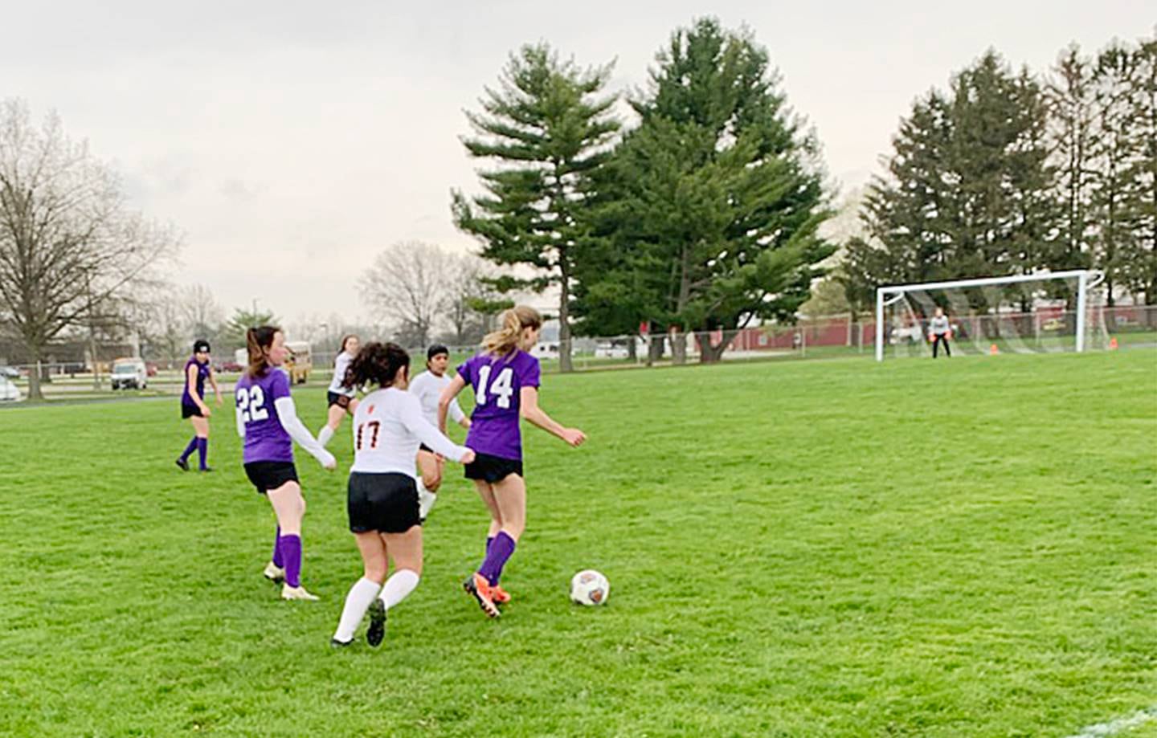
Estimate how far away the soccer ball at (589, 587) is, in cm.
543.0
